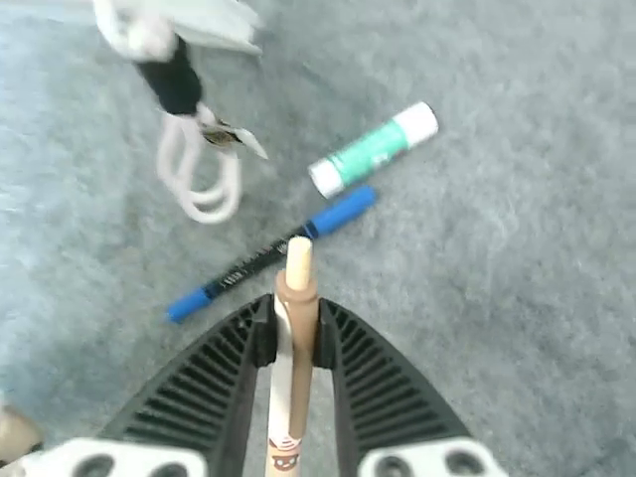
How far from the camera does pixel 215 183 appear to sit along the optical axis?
0.938 feet

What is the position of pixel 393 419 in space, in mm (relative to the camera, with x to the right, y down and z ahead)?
(13, 35, 88)

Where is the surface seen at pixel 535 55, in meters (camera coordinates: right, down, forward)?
(0.140, -0.124, 0.302)

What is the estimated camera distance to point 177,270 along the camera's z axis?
0.891ft

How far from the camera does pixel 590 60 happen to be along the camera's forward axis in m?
0.300

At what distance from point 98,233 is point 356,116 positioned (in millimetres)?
179

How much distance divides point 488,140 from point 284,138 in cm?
13.0

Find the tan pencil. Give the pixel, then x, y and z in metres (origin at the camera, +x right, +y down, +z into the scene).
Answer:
(297, 268), at (-0.008, 0.008, 0.119)

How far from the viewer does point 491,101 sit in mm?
293

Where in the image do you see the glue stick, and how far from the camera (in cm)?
(374,150), 26.5 cm

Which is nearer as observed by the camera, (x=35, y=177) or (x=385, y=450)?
(x=385, y=450)

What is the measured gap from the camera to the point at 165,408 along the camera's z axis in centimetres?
8.7

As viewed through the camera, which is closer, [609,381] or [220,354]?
[220,354]

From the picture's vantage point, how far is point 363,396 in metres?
0.095

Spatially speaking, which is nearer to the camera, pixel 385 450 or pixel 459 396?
pixel 385 450

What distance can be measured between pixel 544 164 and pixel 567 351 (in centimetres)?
11.3

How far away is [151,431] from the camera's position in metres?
0.081

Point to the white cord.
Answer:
(206, 210)

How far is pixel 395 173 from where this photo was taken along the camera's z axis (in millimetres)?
281

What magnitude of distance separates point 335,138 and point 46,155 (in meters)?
0.196
